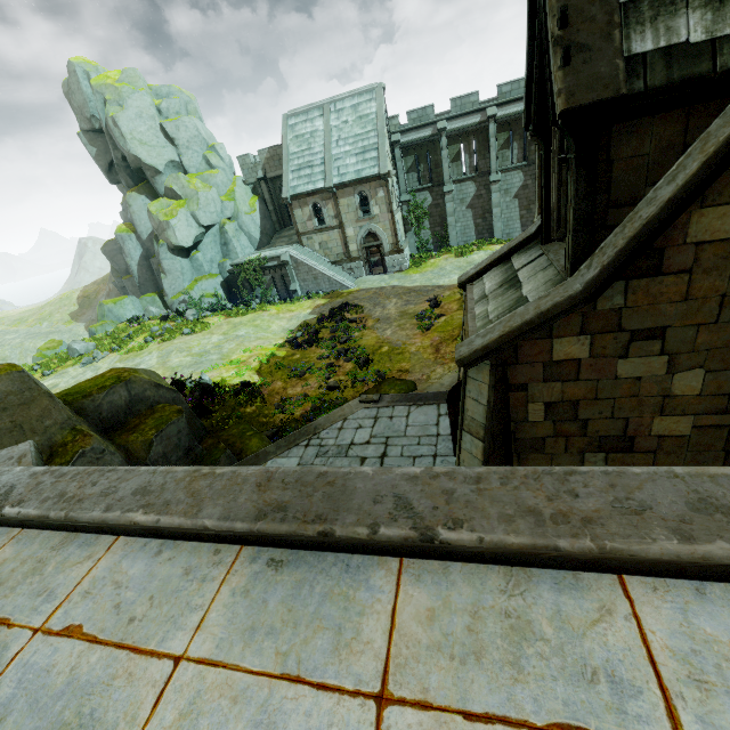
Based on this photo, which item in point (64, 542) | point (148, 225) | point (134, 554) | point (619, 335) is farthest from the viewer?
point (148, 225)

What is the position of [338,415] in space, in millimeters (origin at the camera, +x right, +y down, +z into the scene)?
(-923, 1747, 12562)

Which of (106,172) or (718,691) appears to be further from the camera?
(106,172)

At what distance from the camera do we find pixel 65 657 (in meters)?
2.44

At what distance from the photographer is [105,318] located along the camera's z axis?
3044 centimetres

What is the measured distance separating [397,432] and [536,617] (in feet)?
29.9

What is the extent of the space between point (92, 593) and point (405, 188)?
33756 mm

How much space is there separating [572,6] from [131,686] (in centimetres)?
815

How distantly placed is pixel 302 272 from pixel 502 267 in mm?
23188

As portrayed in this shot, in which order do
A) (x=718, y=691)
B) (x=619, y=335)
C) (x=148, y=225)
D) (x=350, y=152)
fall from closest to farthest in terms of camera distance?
(x=718, y=691), (x=619, y=335), (x=350, y=152), (x=148, y=225)

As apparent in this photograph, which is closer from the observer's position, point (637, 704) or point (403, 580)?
point (637, 704)

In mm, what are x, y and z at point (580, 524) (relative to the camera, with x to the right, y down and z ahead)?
(1300, 962, 2207)

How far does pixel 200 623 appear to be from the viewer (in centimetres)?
244

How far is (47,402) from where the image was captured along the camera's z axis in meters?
8.98

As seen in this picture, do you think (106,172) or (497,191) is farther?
(106,172)

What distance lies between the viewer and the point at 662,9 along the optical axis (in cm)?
453

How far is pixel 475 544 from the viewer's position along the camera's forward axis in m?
2.25

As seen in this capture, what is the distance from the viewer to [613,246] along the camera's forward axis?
16.8 feet

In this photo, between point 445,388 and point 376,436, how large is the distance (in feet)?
13.6

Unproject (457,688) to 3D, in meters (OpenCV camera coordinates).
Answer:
(0.47, 1.64, 1.85)

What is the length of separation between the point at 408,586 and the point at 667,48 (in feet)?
22.2

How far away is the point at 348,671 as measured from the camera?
2.02 metres

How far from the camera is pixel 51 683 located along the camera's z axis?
2.31 meters
